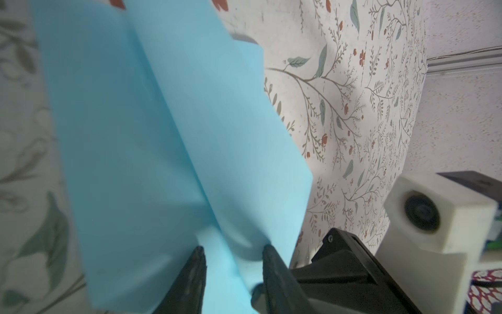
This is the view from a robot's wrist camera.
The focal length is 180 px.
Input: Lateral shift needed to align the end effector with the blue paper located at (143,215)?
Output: Left: 39 millimetres.
